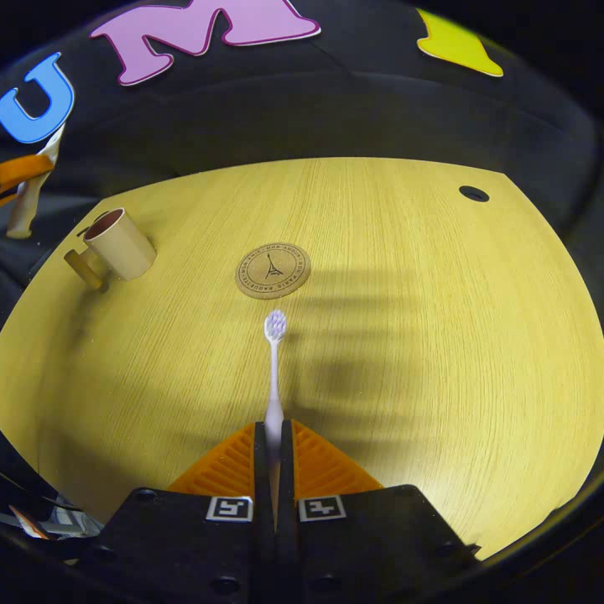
[request] If you ran np.fliplr on the photo, which side would the cup appear on, left or right?
[reply] right
[request] If someone looks at a mirrored copy of this photo, which side, right or left, should they search for the cup?
[reply] right
